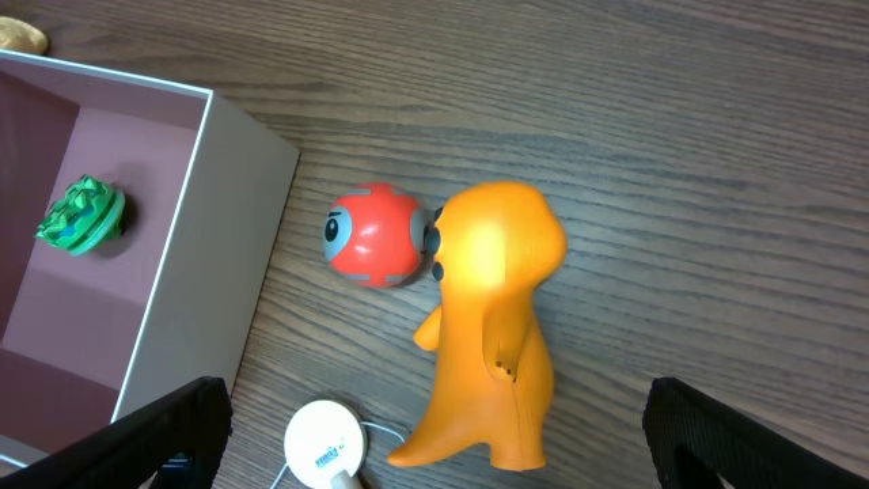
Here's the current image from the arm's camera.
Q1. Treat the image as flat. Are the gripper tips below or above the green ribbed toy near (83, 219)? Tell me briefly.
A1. The gripper tips appear below the green ribbed toy near (83, 219) in the image.

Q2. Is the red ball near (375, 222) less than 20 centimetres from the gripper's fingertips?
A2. Yes

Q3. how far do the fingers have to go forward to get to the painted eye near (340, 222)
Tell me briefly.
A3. About 14.0 centimetres.

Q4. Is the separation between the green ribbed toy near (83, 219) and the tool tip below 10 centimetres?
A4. No

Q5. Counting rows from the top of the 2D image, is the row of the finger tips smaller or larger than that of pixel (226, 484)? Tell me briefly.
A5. The row number is smaller for the finger tips.

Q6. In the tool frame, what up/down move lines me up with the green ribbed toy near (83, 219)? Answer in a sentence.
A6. Move 3.0 centimetres down.

